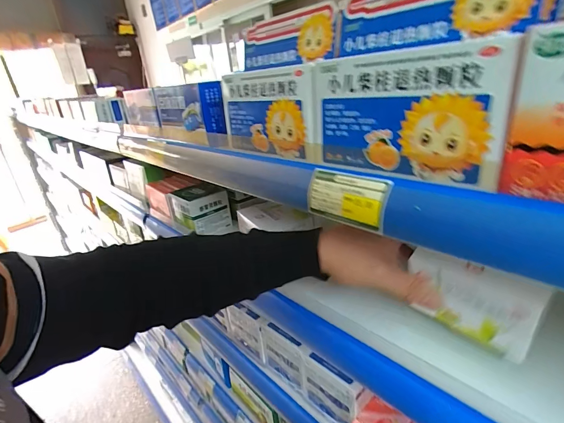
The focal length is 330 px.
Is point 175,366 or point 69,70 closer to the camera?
point 175,366

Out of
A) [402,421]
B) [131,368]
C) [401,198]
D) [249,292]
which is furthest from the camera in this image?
[131,368]

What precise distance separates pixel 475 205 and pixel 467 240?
23 millimetres

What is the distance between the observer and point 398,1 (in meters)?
0.24

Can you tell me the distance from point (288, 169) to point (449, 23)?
16.3cm

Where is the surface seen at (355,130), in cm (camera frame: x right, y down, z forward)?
(5.7, -6.3, 25.1)

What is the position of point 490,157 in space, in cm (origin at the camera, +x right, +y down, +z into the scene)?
(12.0, -3.1, 18.8)

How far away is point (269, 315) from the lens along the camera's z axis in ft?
1.41

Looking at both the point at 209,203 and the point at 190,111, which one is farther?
the point at 209,203

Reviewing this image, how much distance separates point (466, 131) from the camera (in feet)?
0.64

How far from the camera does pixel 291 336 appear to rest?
48.6 centimetres

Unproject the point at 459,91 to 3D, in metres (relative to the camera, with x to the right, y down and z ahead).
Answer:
(0.104, -0.071, 0.191)

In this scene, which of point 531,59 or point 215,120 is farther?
point 215,120

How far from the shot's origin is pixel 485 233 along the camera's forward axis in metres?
0.19

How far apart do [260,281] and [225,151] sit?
0.511ft

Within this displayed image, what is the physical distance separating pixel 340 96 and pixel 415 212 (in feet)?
0.35

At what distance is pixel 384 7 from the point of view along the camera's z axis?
0.814 feet

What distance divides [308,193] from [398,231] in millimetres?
85

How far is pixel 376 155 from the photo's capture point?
244 millimetres

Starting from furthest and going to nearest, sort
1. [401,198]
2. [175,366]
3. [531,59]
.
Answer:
1. [175,366]
2. [401,198]
3. [531,59]

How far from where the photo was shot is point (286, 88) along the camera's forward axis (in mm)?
293

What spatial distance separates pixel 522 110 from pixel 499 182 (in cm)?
4.1

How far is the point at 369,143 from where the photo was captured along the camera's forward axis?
0.25 meters
